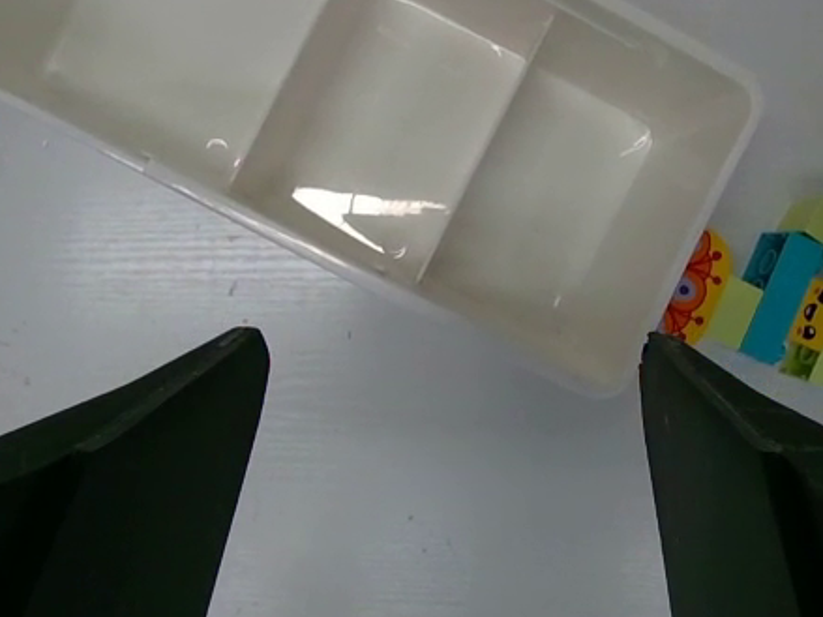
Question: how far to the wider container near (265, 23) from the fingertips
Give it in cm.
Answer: It's 27.2 cm.

